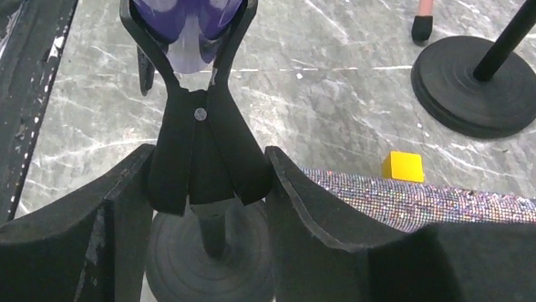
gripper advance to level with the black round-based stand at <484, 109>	15 cm
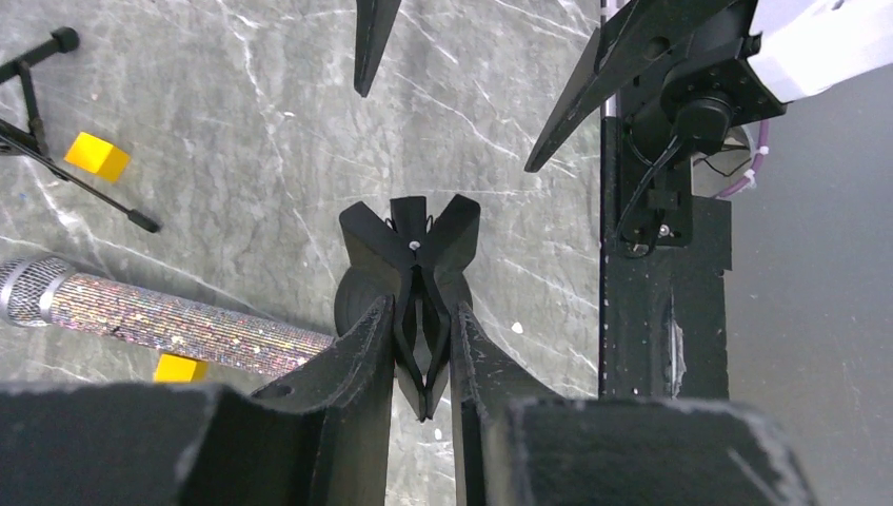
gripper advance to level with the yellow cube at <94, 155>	19 cm
